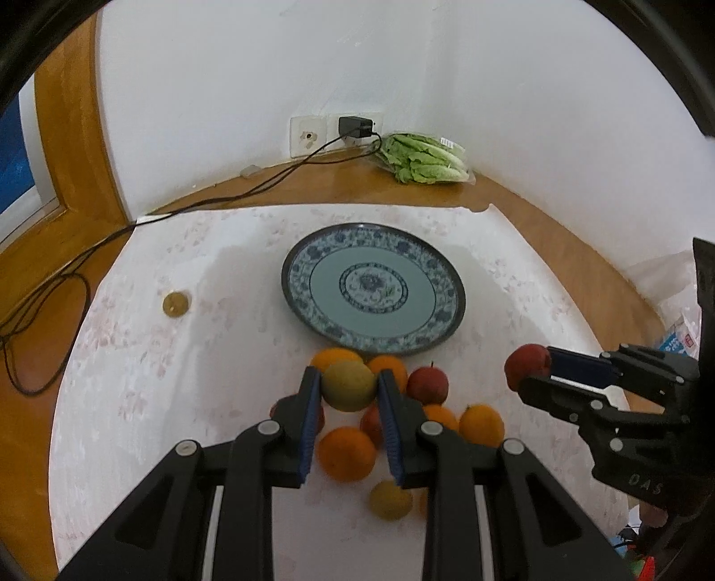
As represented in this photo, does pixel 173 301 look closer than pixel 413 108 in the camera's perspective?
Yes

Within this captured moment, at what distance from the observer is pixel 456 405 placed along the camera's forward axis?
0.634ft

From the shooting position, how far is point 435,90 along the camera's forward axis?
0.55 meters

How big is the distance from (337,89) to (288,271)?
18.35 inches

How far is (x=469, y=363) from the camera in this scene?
22.0 centimetres

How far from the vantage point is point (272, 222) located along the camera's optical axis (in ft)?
1.10

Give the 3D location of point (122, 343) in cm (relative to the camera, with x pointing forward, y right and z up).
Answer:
(19.1, -20.8, -3.5)

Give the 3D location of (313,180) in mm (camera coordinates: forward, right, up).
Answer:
(436, -55, 216)

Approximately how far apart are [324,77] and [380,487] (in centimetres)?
62.7

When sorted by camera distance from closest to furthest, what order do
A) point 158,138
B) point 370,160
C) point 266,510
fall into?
1. point 266,510
2. point 158,138
3. point 370,160

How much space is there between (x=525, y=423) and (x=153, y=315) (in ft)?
1.16

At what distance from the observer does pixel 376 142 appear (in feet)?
1.54

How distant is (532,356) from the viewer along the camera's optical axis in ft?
0.42

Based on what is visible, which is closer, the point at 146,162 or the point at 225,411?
the point at 225,411

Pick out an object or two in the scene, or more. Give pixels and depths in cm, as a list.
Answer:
- wooden table (559, 233): 45.6 cm
- charger (355, 126): 47.1 cm
- yellow-green fruit (349, 385): 10.9 cm
- plate (313, 250): 28.0 cm

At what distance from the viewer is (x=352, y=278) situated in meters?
0.27

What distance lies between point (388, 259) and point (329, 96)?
418 mm

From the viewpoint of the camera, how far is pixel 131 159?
10.65 inches
